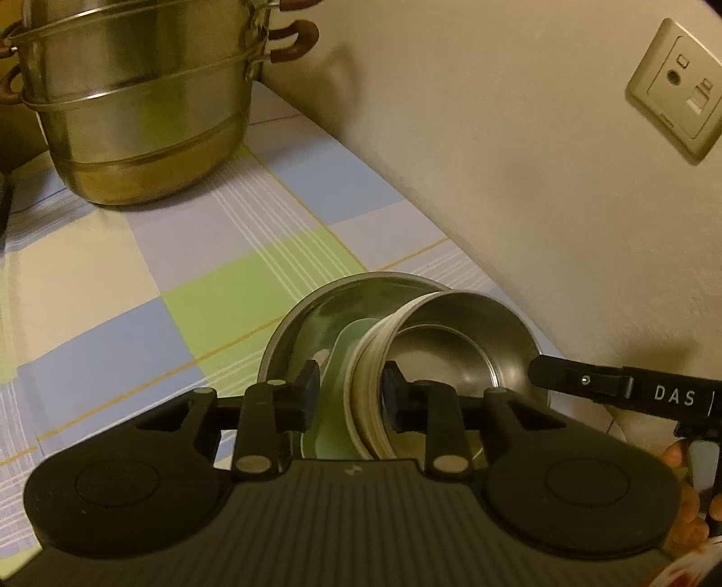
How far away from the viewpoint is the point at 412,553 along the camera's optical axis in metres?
0.04

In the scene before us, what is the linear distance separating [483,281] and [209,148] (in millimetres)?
323

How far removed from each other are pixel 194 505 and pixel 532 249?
1.147ft

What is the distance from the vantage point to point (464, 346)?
0.646 ft

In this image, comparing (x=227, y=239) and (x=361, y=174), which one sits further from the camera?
(x=361, y=174)

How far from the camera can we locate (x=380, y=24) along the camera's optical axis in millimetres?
312

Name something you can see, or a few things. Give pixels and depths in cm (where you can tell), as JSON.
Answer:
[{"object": "cloth", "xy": [181, 249], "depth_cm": 29.2}, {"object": "tall steel steamer pot", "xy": [136, 113], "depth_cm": 21.4}, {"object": "pale green plate", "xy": [343, 361]}, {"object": "socket", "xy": [677, 90]}, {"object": "wide steel dish", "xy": [316, 325], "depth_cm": 24.9}, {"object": "cream outer wall", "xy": [367, 384]}]

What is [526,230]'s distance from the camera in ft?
1.01

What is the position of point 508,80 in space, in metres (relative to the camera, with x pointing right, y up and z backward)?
(0.146, 0.191, -0.246)

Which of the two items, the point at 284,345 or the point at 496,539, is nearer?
the point at 496,539

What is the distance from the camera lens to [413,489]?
0.05m

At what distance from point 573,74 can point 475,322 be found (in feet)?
0.76

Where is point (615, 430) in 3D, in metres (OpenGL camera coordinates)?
(0.307, -0.169, -0.274)

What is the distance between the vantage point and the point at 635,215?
208 millimetres

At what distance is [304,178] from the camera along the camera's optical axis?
0.39 metres

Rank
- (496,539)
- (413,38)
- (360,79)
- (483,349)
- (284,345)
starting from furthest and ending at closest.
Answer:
(360,79)
(413,38)
(284,345)
(483,349)
(496,539)

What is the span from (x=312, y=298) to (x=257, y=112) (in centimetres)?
35.8

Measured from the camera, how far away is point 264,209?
34.2 centimetres
